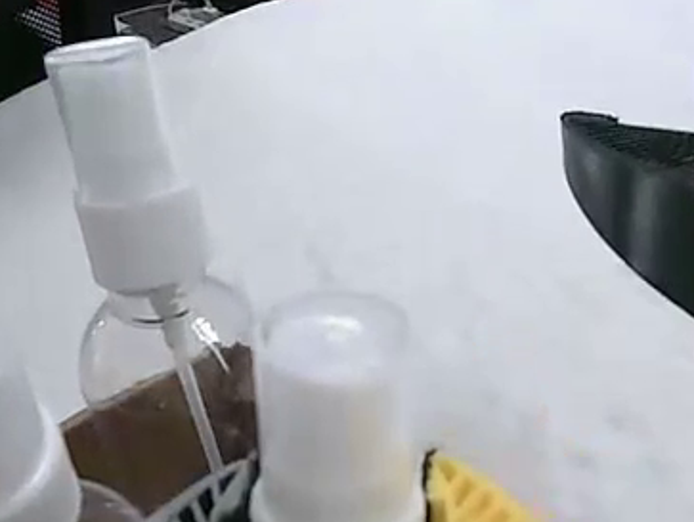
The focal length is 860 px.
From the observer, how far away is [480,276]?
34.1cm

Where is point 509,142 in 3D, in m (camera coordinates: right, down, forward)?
(0.078, -0.056, 0.420)

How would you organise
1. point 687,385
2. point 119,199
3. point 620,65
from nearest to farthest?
point 119,199 < point 687,385 < point 620,65

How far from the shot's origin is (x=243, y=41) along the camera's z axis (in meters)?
0.52

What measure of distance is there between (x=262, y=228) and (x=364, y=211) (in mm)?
45

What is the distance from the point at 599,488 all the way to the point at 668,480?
22 millimetres

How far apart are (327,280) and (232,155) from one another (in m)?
0.11

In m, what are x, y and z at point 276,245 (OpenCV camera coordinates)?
(-0.030, -0.006, 0.363)

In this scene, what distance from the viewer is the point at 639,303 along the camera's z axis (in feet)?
1.06

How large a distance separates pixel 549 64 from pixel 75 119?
0.37 metres

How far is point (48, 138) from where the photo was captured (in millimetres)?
441

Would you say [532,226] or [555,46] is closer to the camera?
[532,226]

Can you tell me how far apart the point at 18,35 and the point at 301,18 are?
0.17 meters

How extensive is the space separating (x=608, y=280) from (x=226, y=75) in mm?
253

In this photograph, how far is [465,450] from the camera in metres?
0.27

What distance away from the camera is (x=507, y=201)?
380mm

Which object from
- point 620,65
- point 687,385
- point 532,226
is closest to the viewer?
point 687,385

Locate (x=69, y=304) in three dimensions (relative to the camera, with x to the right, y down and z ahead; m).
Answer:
(-0.108, 0.017, 0.338)

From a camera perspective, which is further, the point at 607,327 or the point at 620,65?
the point at 620,65

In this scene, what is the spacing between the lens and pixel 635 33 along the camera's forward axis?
505mm

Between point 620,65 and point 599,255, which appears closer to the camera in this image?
point 599,255

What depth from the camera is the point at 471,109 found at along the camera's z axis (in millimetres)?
445

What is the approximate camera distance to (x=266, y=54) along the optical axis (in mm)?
508
